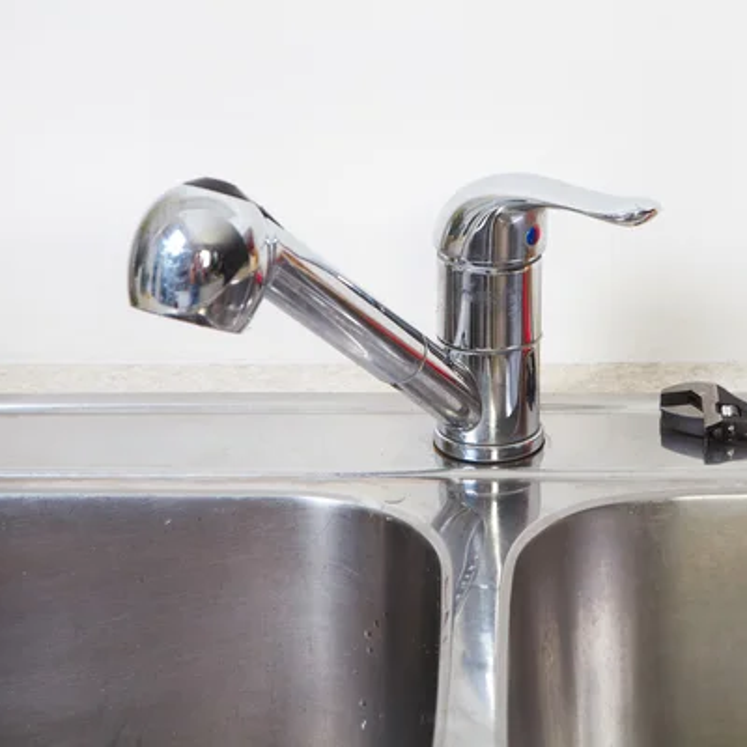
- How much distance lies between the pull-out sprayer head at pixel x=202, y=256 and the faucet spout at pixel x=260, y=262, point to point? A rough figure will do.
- ~3 cm
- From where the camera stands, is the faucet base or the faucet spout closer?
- the faucet spout
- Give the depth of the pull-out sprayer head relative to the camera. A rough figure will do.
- ~78 cm
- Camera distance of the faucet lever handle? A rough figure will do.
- ~87 cm
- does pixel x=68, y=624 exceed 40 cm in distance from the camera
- yes
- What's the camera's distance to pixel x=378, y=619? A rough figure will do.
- ~89 cm
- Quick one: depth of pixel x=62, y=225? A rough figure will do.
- ~102 cm
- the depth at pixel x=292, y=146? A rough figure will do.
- ~101 cm
